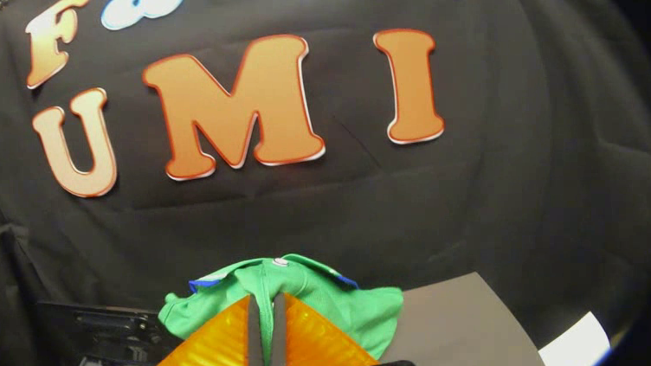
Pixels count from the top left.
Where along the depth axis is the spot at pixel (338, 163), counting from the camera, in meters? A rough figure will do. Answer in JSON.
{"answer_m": 0.65}
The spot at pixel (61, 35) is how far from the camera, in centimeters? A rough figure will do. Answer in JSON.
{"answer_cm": 38}
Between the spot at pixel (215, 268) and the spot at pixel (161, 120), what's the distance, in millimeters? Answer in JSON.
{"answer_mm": 473}
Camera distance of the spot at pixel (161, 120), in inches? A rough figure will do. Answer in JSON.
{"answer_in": 21}
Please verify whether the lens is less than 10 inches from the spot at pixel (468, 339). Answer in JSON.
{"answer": false}
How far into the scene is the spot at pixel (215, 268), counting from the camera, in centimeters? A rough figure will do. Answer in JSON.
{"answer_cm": 69}
